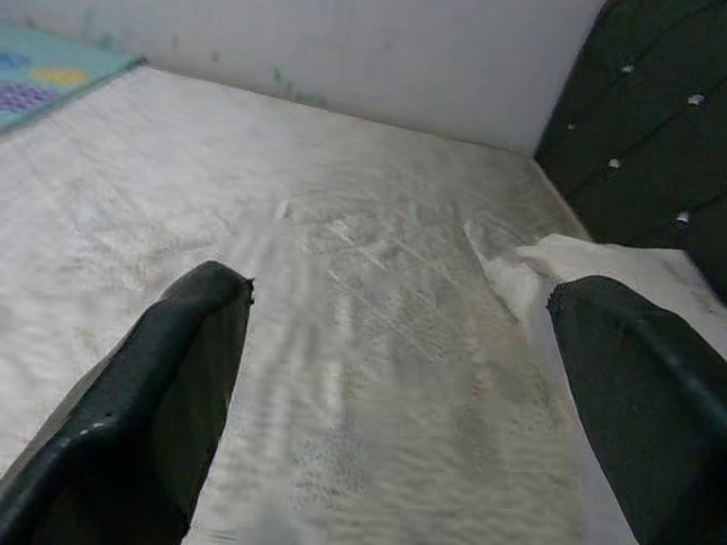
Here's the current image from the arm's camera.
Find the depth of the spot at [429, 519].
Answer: Roughly 0.461 m
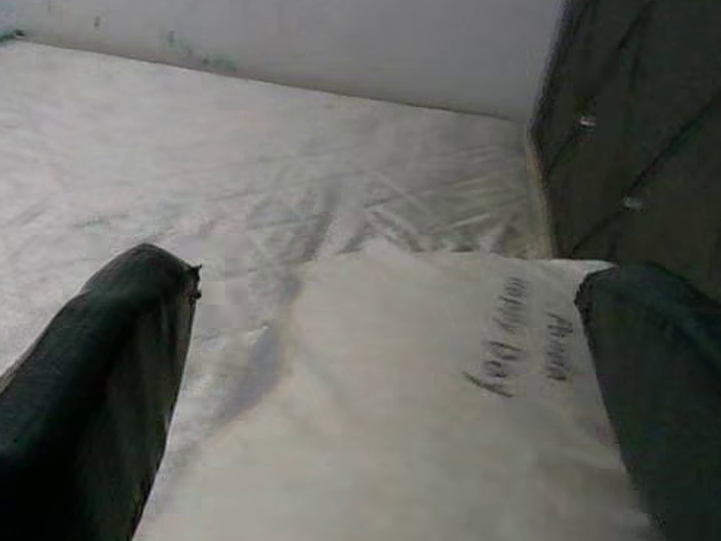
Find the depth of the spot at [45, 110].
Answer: Roughly 1.046 m
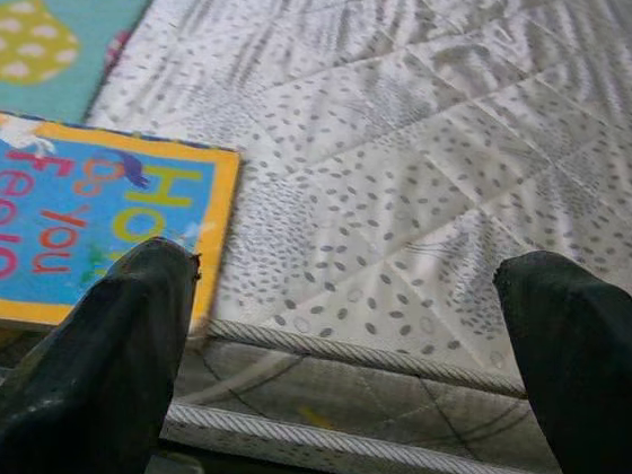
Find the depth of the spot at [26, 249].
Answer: Roughly 0.268 m
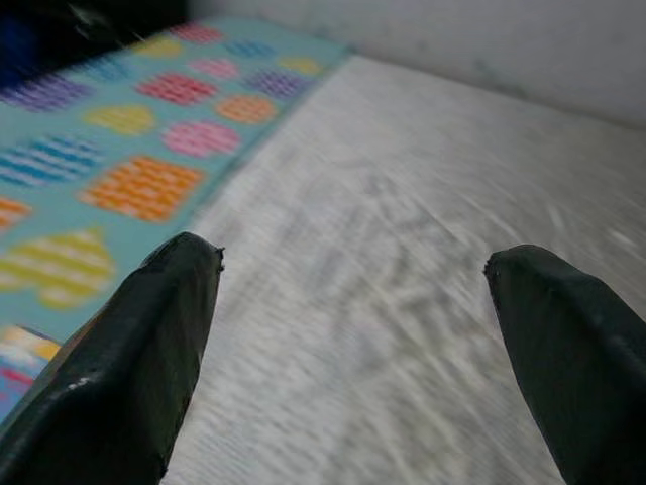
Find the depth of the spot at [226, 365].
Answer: Roughly 0.396 m
